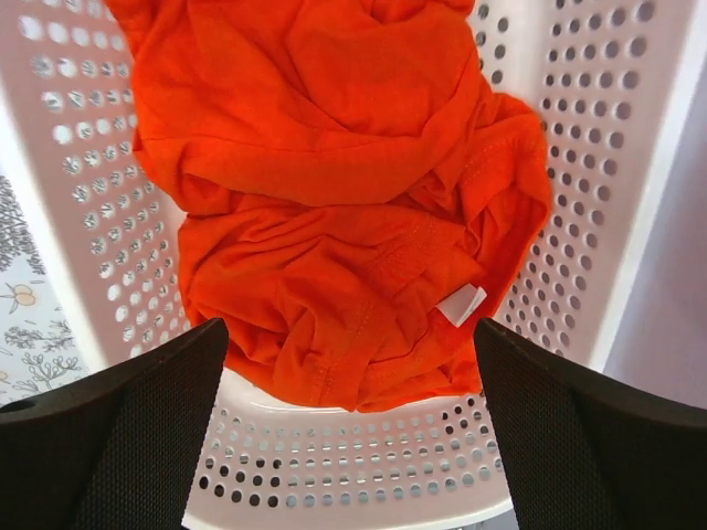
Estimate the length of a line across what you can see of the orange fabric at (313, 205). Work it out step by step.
Real span: about 18.5 cm
Endpoints: (180, 205), (549, 205)
Span in pixels = 549 - 180 = 369 px
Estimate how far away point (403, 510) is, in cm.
27.5
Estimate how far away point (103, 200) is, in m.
0.185
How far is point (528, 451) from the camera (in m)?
0.102
